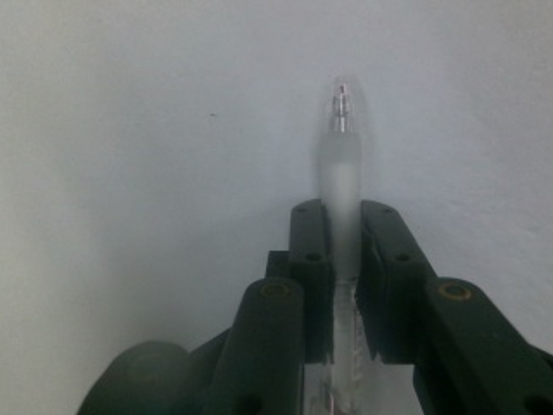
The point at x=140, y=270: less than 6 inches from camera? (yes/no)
yes
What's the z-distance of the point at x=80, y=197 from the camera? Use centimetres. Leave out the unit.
12
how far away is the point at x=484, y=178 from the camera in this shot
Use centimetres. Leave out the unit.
11
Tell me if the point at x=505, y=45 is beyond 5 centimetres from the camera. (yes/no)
yes
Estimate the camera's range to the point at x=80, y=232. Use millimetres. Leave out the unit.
117
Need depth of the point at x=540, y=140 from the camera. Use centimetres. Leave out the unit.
11
